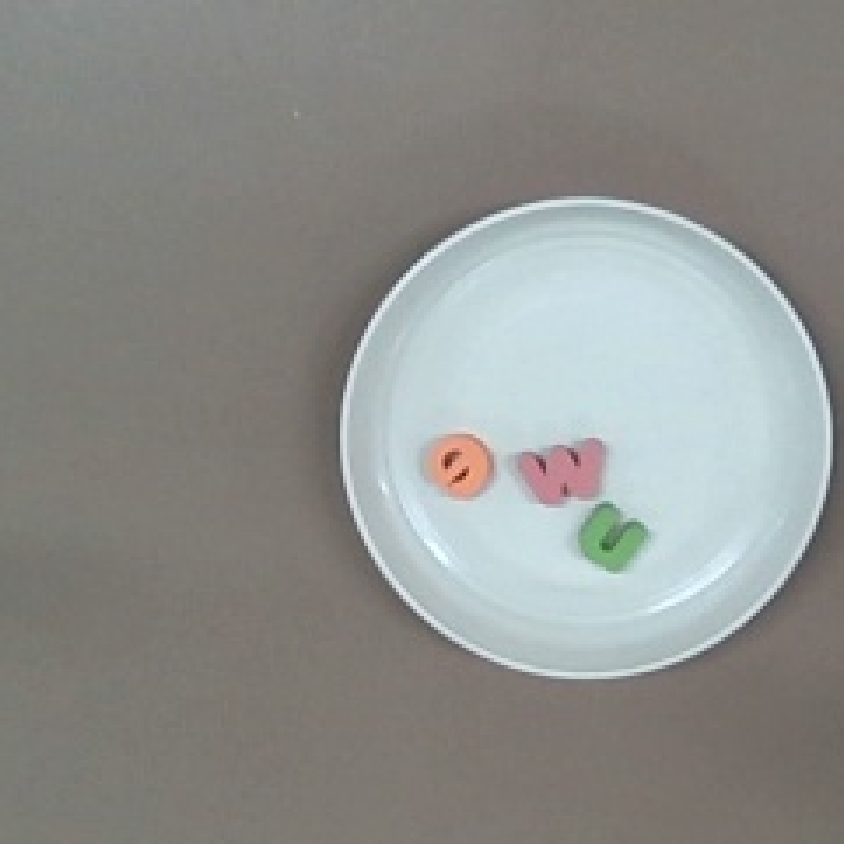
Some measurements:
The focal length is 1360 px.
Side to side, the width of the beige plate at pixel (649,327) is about 200mm.
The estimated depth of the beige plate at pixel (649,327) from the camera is 555mm.
